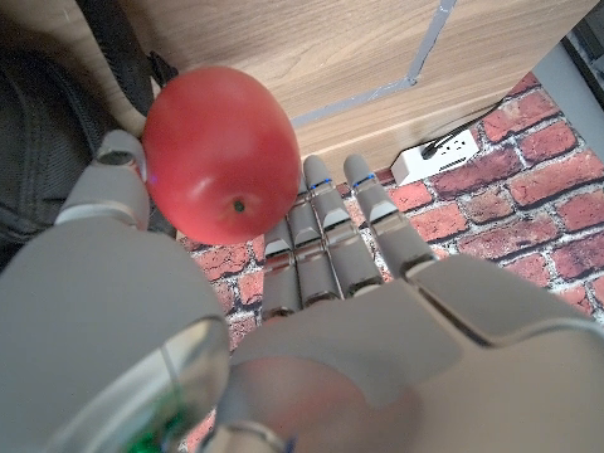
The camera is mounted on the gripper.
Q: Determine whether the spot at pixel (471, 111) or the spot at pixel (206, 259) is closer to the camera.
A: That would be the spot at pixel (471, 111).
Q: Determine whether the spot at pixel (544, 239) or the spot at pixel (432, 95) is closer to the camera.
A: That would be the spot at pixel (432, 95).
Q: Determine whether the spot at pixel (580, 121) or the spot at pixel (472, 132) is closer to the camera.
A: That would be the spot at pixel (472, 132).
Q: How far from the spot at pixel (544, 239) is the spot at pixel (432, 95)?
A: Estimated: 14.1 inches.
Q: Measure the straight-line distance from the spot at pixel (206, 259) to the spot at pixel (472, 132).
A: Straight line: 23.8 inches.
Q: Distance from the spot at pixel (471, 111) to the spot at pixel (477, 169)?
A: Roughly 6.0 inches.
